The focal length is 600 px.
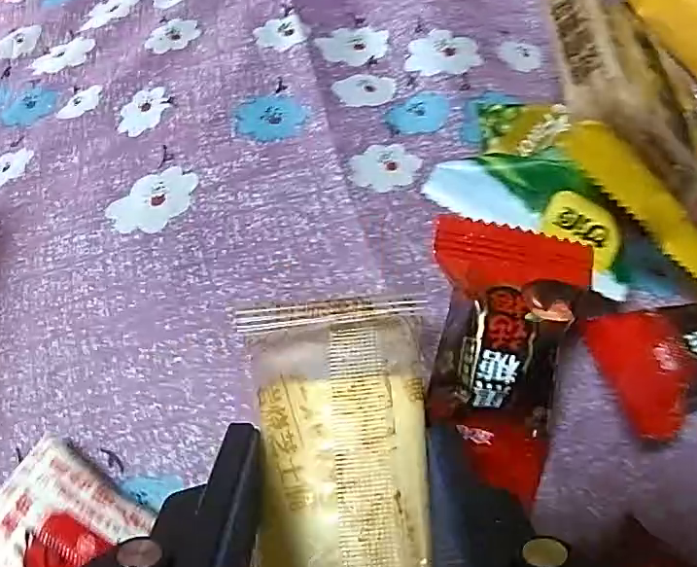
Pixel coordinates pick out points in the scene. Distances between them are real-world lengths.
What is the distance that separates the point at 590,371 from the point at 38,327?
0.467 feet

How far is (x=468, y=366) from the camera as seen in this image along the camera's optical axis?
0.404ft

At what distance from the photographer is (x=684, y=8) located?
0.636ft

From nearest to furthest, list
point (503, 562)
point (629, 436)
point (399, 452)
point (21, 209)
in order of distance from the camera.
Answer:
point (503, 562) → point (399, 452) → point (629, 436) → point (21, 209)

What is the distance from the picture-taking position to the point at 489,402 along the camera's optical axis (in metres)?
0.12

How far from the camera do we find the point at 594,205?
13.1cm

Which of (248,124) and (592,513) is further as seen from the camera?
(248,124)

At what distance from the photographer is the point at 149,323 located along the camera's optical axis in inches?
5.71

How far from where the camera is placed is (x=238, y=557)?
8.4 centimetres

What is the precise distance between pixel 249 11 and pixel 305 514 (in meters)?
0.18

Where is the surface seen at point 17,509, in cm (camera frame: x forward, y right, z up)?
(11.1, -7.3, -5.0)

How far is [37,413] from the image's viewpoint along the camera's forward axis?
0.13 meters

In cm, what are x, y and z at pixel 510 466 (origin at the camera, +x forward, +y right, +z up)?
(12.2, 3.5, -3.9)

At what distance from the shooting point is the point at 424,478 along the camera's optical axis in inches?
4.23

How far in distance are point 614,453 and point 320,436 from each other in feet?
0.23

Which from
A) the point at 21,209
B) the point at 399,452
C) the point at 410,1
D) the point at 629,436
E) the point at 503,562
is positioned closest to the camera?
the point at 503,562

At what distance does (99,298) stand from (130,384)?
0.03 metres

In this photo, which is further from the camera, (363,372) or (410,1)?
(410,1)

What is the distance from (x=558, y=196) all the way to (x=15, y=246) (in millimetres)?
148

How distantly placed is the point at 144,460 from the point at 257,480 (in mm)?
38

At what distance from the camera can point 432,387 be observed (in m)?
0.13

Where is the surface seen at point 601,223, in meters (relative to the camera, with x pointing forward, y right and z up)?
(0.131, 0.059, 0.014)

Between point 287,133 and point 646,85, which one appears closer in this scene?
point 646,85
